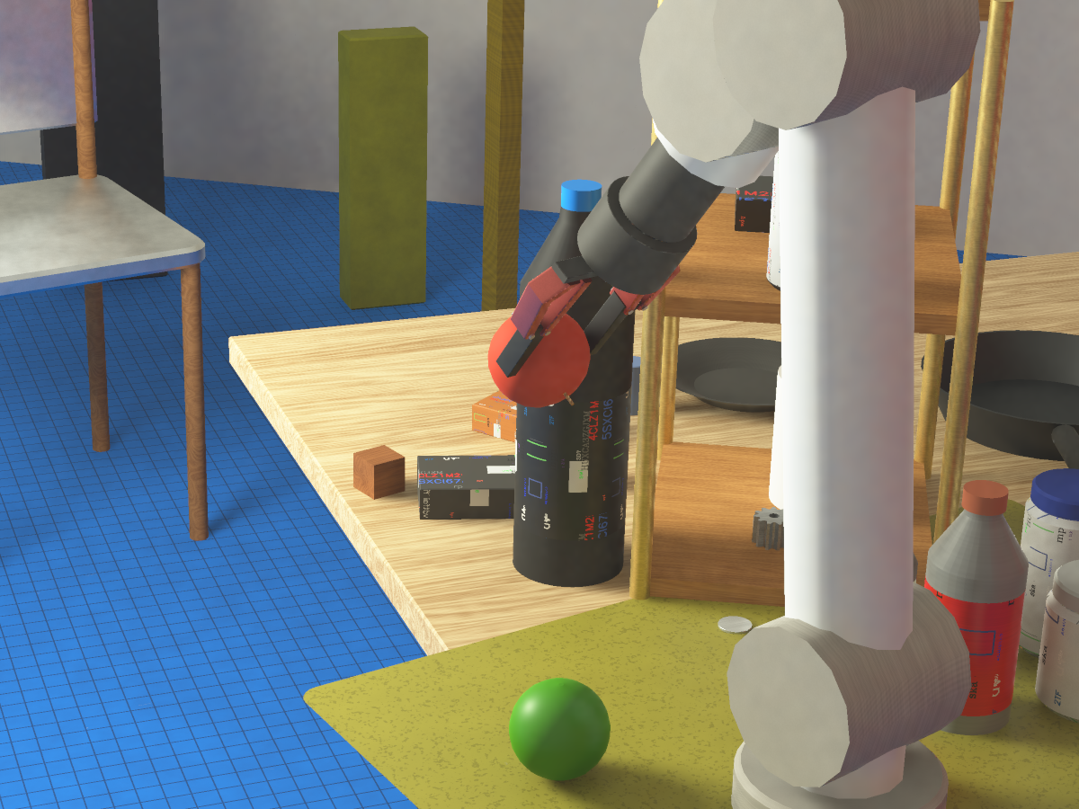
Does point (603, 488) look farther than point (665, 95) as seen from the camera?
Yes

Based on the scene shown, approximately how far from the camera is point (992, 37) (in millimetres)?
1524

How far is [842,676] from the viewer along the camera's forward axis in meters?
1.34

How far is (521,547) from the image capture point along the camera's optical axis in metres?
1.74

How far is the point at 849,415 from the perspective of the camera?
1.31 meters

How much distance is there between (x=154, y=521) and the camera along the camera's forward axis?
3.38 metres

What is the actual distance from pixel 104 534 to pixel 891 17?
2303 mm

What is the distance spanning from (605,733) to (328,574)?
1818 millimetres

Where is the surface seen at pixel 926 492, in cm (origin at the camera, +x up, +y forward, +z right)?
(-7.4, 187.9, 32.6)

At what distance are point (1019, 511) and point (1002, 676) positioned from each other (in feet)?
1.25

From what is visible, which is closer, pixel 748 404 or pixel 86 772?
pixel 748 404

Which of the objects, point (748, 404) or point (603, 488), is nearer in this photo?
point (603, 488)

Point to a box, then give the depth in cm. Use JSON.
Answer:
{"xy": [466, 486], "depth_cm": 183.3}

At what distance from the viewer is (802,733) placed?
1367 mm

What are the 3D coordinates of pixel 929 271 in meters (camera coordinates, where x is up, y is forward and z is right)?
(0.101, 1.697, 0.296)

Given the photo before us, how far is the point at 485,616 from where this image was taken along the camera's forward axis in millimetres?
1683

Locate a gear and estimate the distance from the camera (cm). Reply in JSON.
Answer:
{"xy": [769, 528], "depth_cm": 175.9}

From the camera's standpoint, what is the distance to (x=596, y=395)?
5.492ft

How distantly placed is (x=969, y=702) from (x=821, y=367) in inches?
13.39
